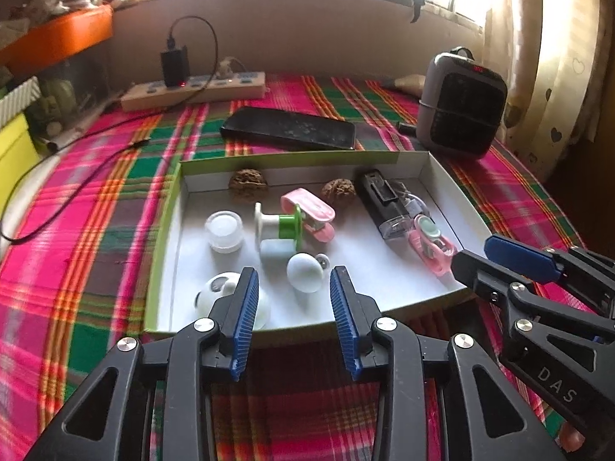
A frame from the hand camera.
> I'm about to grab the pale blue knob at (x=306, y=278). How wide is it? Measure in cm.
2.3
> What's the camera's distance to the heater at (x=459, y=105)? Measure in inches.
10.0
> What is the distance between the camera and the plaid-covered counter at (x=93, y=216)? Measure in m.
0.202
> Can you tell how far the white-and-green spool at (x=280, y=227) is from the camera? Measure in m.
0.176
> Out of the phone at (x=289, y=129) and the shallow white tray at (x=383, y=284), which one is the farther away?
phone
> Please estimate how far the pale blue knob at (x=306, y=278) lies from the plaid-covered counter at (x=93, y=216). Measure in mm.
211
